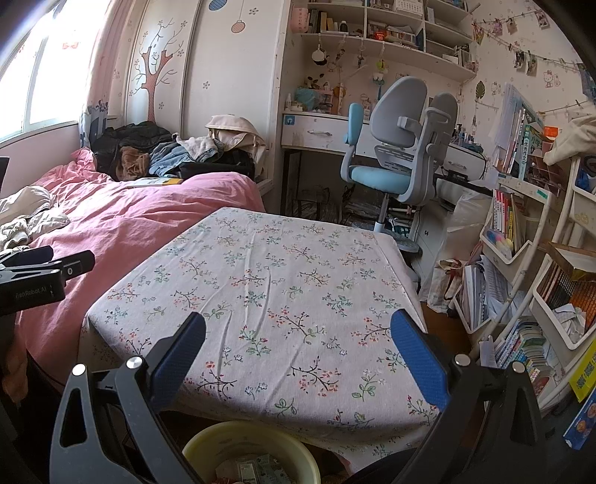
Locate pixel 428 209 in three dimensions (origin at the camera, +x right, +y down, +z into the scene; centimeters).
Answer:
(68.6, -21.2, 105.4)

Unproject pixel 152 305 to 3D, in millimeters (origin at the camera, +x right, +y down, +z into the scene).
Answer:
(-206, 79, 272)

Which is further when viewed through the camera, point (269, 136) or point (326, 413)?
point (269, 136)

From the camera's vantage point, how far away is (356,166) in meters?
0.900

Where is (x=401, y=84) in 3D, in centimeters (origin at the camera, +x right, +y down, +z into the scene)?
(36.0, -57.8, 58.3)

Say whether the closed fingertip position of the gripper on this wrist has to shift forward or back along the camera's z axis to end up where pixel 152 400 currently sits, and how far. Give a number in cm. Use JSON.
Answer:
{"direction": "back", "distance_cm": 7.6}

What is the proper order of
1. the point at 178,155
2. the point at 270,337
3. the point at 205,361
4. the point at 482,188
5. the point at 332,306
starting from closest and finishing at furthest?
the point at 205,361, the point at 270,337, the point at 332,306, the point at 482,188, the point at 178,155

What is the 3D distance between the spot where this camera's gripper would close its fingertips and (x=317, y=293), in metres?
0.220

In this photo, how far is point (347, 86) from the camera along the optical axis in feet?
4.285

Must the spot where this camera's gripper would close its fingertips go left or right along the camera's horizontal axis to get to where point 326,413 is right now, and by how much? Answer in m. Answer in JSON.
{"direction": "right", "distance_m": 0.025}

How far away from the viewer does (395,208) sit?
4.952 ft

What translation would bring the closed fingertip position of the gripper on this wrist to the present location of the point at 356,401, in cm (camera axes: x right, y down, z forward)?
(5.6, 11.2, 5.6)

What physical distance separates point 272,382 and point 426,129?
2.686ft

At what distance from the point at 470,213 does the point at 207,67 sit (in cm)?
155.5

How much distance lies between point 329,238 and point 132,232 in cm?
44.2

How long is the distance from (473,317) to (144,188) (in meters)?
1.303

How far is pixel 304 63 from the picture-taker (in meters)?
1.208

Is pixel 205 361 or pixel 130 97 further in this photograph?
pixel 130 97

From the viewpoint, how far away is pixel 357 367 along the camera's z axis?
0.737 ft

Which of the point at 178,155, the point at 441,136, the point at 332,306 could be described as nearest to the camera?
the point at 332,306

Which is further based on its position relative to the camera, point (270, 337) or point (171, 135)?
point (171, 135)

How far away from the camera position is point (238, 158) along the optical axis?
102.1 centimetres

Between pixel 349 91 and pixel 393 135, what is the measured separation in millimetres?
937

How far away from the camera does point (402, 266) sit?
1.413 feet

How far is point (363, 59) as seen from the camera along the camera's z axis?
112.1 centimetres

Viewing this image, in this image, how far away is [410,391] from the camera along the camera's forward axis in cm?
18.8

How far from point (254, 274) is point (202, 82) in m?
1.310
